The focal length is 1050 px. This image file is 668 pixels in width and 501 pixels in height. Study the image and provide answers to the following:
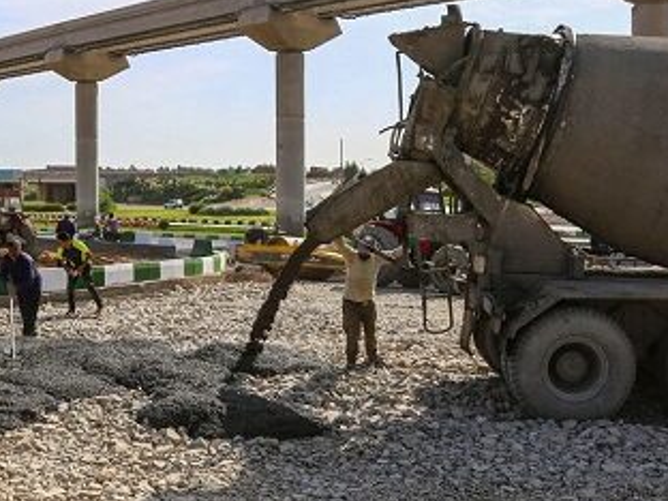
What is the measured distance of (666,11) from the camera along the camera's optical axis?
25620 millimetres

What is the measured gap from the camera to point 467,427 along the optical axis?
30.1ft

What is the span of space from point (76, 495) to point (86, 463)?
2.91 ft

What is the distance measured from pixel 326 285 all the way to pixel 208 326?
26.7ft

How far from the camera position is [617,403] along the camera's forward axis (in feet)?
32.1

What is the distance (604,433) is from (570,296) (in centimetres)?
125

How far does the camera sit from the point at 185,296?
20.2 m

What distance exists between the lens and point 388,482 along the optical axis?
760 cm

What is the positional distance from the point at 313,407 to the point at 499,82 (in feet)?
11.4

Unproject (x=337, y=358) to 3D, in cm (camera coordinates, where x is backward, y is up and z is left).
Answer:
(-1278, -131, -3)

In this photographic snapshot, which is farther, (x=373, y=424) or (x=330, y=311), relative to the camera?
(x=330, y=311)

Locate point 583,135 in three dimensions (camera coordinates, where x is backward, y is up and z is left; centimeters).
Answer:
(-969, 102, -221)

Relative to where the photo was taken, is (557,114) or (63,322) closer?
(557,114)

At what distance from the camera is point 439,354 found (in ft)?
43.4

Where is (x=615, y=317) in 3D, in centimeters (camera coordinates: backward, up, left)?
(-1010, -63, -259)

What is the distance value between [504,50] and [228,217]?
59943 mm

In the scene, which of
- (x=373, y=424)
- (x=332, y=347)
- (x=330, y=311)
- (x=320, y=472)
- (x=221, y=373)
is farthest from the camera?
(x=330, y=311)

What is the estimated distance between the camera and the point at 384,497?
23.7 feet

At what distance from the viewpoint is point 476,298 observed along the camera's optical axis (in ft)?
33.6

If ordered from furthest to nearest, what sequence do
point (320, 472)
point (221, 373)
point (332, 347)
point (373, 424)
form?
point (332, 347), point (221, 373), point (373, 424), point (320, 472)

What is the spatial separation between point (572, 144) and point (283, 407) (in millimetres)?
3517

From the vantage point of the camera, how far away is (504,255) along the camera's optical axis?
1020 centimetres

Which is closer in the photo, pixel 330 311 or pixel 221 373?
pixel 221 373
